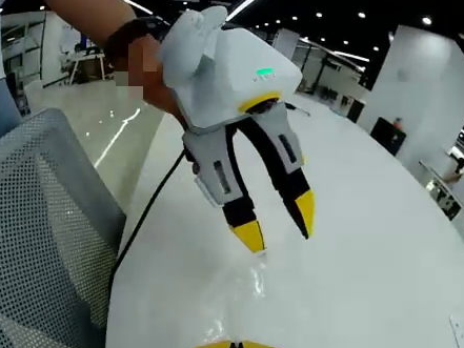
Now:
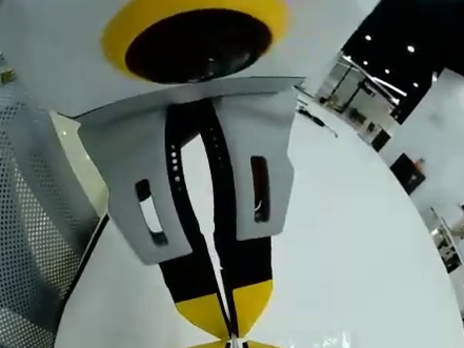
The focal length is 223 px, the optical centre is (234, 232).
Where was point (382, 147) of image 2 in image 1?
[358, 117]
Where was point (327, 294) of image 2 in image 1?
[328, 240]
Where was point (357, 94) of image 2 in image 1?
[323, 71]
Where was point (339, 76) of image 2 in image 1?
[301, 58]
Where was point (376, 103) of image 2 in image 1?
[343, 76]
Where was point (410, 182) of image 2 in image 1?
[393, 142]
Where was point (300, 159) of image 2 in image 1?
hidden
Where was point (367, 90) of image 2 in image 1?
[332, 66]
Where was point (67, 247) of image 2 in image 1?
[104, 244]
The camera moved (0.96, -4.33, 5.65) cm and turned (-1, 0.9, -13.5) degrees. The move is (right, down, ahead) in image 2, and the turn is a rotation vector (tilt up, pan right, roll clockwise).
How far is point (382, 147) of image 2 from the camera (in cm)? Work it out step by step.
Same point in image 1: (358, 117)
Lens distortion: too large to triangulate
Estimated depth ≈ 205.2 cm
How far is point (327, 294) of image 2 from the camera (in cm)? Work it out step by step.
Same point in image 1: (328, 240)
Lens distortion: too large to triangulate
Estimated depth ≈ 27.0 cm
